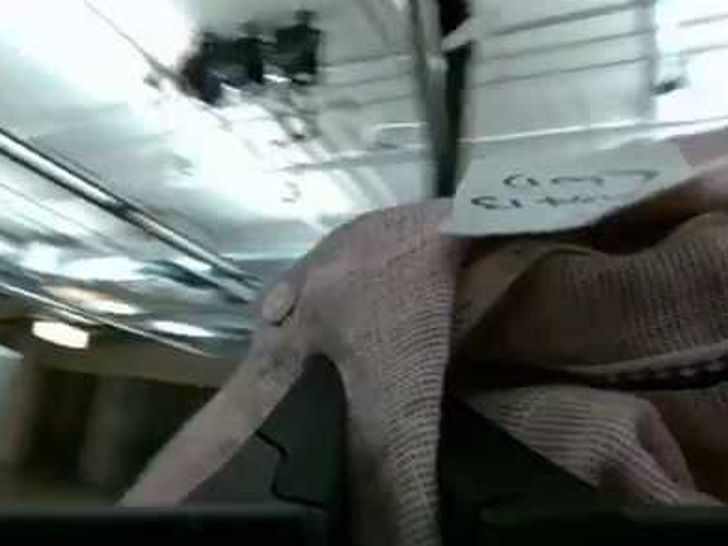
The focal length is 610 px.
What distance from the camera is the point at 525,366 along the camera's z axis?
110mm

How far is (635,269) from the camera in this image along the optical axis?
10.6 cm

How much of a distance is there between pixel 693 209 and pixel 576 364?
34 mm

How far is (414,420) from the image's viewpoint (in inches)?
3.02

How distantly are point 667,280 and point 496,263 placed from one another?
28mm

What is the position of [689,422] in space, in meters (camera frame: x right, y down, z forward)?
(0.056, 0.026, 0.110)

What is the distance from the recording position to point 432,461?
69 mm

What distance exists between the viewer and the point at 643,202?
11.0cm

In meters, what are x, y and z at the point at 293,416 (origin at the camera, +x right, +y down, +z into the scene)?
(-0.010, 0.019, 0.079)

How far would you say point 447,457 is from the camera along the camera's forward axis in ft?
0.224

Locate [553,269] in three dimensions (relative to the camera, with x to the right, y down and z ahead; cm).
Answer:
(3.2, -0.1, 10.7)

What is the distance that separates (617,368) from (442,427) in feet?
0.158

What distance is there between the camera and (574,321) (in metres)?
0.108

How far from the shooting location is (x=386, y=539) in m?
0.073

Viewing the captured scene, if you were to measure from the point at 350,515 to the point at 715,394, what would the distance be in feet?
0.227

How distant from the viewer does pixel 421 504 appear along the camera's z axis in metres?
0.070
